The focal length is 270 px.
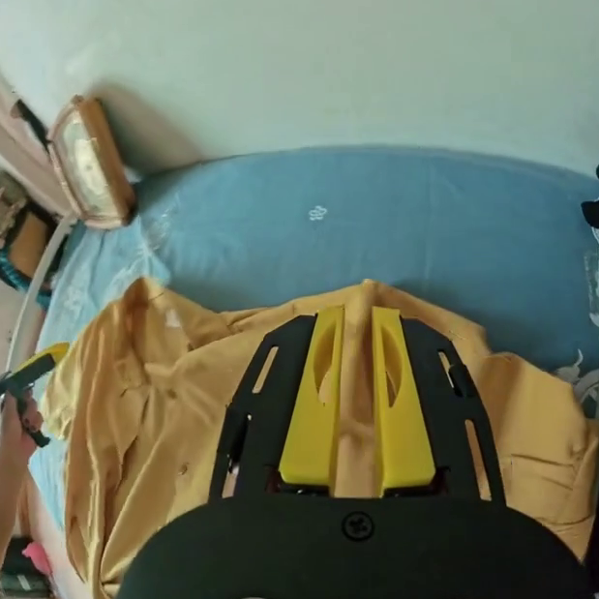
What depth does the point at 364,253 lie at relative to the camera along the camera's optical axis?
1.045 ft

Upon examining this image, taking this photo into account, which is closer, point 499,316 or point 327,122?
point 499,316

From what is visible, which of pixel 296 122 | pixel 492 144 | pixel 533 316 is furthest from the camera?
pixel 296 122

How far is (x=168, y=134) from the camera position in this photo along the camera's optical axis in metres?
0.558

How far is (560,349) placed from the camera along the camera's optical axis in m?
0.181

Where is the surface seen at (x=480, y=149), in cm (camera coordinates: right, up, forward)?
(26.0, 23.7, 31.3)

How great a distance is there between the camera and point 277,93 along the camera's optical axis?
1.267ft

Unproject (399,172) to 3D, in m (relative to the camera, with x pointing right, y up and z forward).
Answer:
(0.137, 0.188, 0.353)

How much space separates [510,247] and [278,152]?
444 mm

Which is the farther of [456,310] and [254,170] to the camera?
[254,170]

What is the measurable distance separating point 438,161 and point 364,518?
0.431 m

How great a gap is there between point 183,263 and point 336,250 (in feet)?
0.922

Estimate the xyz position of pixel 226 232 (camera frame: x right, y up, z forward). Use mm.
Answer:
(-123, 110, 445)

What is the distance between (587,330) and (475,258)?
0.501 feet

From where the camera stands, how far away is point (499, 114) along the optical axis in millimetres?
256

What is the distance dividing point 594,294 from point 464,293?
0.532 feet

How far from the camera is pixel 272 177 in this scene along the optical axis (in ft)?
1.515

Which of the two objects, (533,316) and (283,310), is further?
(283,310)

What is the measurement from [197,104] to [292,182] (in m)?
0.282

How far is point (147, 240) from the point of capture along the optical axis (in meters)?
0.565

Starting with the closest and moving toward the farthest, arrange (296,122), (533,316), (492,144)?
(533,316) < (492,144) < (296,122)

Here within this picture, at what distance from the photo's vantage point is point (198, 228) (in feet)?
1.601

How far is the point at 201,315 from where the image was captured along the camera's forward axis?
0.343 meters
